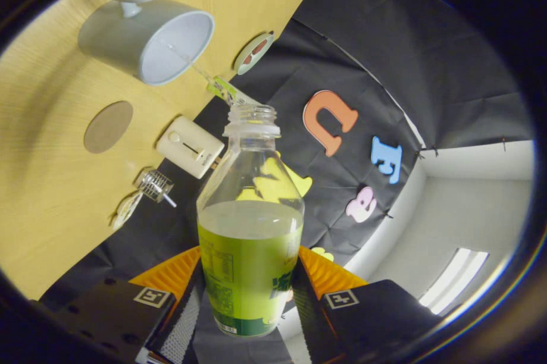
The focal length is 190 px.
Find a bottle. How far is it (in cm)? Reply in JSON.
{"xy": [250, 207], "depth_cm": 8.9}
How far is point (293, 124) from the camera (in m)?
0.83
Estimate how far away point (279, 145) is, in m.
0.84
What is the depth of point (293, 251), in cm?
9.4
